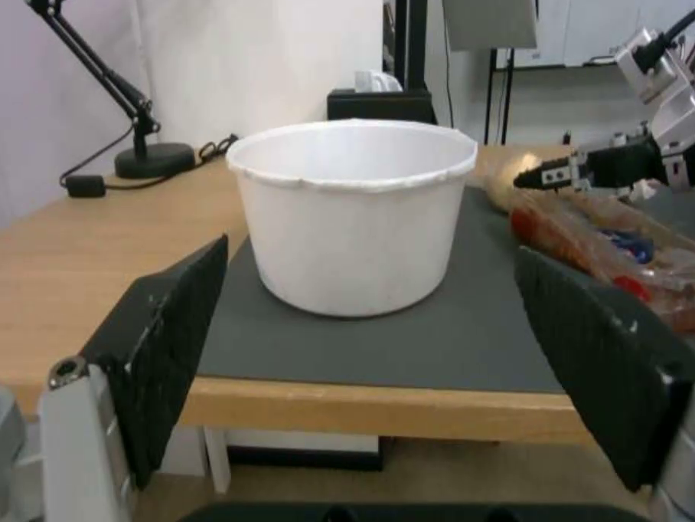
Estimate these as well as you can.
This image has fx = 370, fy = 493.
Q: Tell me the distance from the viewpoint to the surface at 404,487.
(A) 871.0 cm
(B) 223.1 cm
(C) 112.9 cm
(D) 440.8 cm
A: (C) 112.9 cm
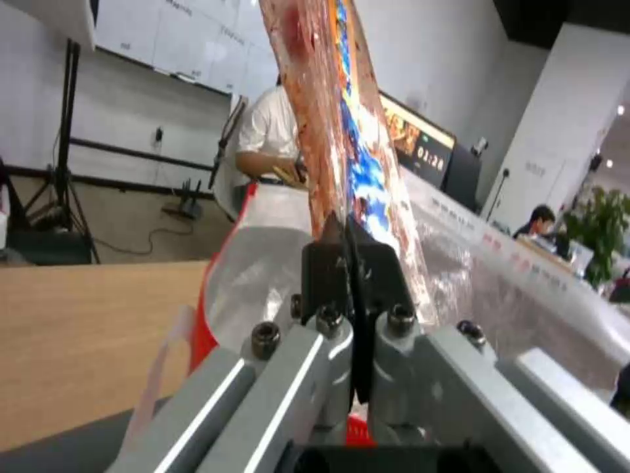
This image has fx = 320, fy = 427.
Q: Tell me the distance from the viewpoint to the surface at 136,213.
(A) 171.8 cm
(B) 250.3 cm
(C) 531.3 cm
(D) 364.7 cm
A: (B) 250.3 cm
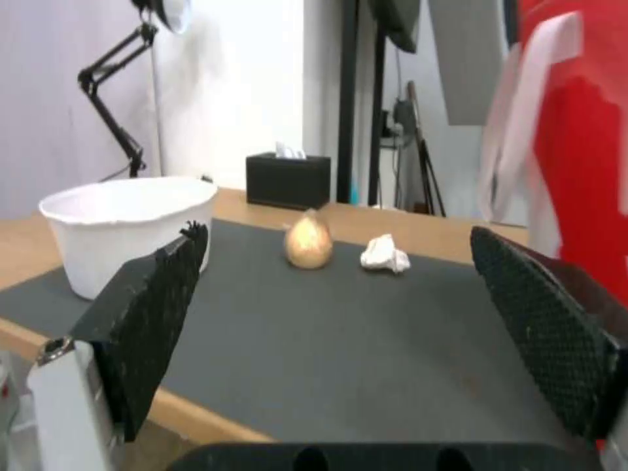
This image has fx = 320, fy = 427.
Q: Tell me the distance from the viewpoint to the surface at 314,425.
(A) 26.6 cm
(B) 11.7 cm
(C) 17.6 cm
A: (A) 26.6 cm
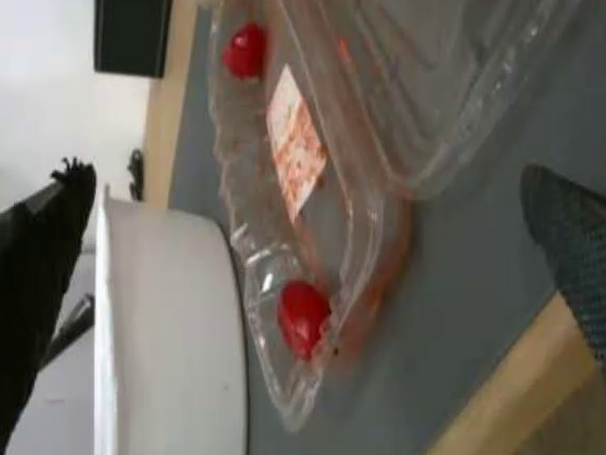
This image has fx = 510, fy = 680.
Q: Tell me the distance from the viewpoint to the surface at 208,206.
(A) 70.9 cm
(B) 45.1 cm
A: (B) 45.1 cm
